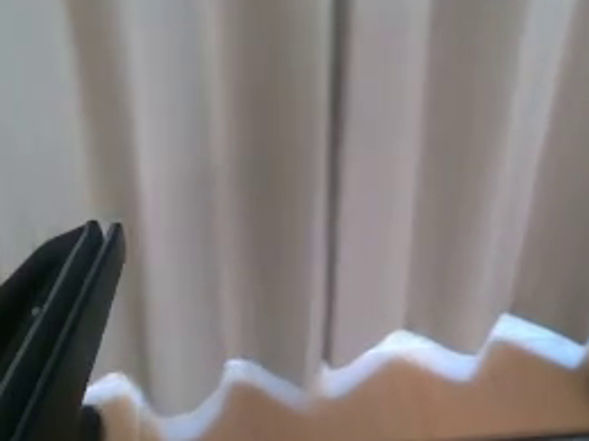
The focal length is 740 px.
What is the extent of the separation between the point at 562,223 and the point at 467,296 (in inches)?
6.50

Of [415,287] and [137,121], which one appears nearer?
[137,121]

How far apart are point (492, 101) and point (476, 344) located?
394 mm

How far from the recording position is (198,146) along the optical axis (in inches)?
33.66

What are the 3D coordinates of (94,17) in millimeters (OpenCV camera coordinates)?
(-188, -191, 729)

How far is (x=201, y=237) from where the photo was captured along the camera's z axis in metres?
0.929

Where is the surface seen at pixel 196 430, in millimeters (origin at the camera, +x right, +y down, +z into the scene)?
(-136, 294, 1036)

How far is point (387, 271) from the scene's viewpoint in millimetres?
1006

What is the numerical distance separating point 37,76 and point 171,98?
135mm

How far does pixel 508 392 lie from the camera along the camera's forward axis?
1.081 metres

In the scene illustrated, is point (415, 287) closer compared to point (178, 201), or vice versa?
point (178, 201)

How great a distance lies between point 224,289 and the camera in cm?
99.8

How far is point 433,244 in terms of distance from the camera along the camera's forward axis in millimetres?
990

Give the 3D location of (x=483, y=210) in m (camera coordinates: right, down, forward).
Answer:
(0.235, -0.013, 0.924)

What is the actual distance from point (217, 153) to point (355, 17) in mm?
228

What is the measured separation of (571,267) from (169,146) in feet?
1.925

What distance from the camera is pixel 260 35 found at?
768 millimetres

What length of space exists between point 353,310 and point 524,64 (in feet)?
1.281

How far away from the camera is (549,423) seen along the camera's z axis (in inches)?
40.65

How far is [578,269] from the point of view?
1.037m
